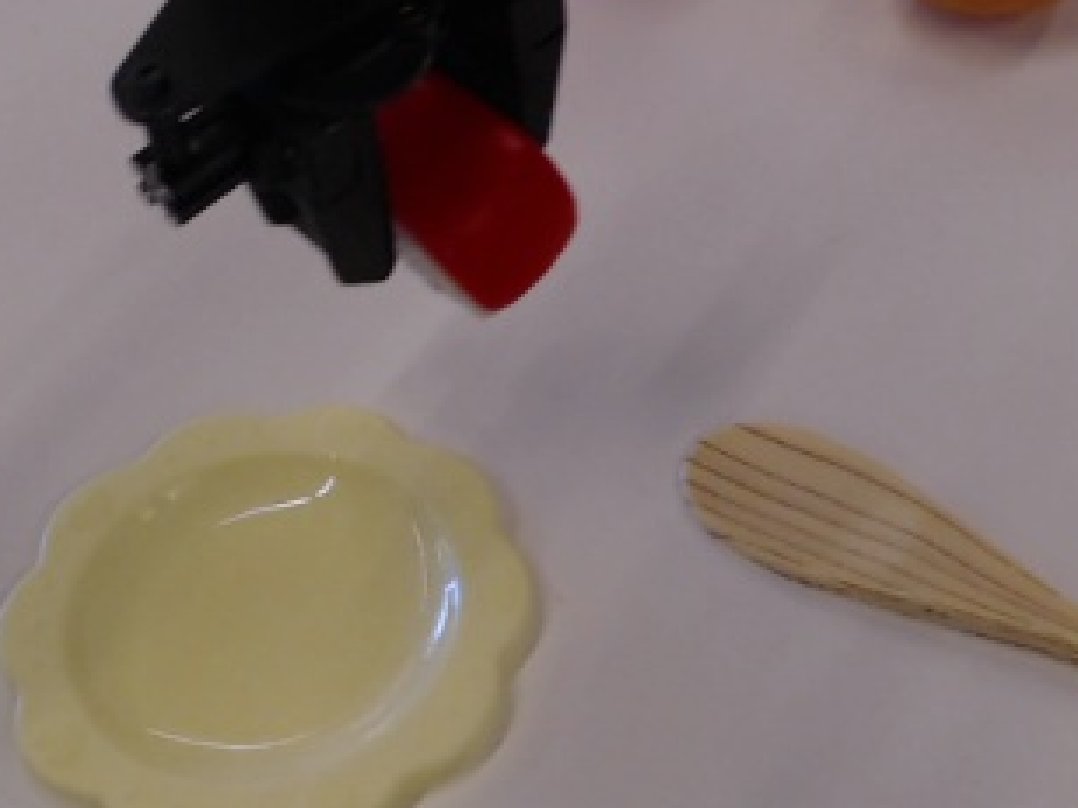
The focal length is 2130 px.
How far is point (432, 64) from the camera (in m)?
0.402
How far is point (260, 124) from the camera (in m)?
0.344
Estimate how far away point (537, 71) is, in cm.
38.3
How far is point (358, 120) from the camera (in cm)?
34.7
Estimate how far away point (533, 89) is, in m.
0.386
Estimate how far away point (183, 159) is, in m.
0.337
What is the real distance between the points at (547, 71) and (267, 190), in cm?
5.5
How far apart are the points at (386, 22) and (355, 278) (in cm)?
4.7
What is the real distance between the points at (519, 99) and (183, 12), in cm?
7.1
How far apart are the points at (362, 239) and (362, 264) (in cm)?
0.7
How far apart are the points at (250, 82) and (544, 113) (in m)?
0.076
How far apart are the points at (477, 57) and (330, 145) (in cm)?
5.0
